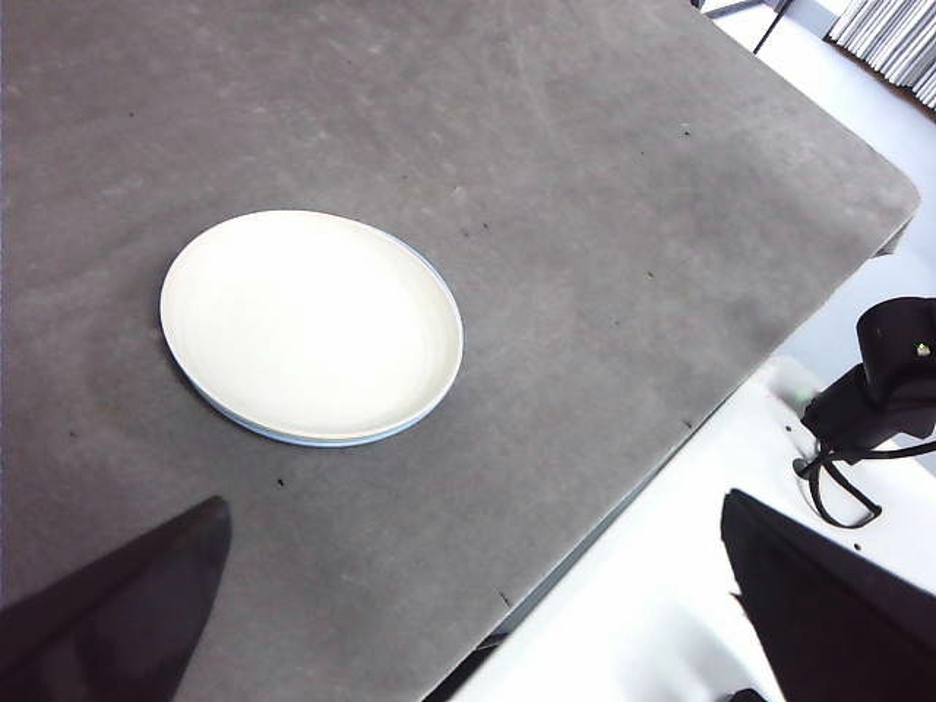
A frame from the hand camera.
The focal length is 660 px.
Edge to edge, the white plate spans 206 mm.
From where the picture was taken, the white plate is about 485 mm away.
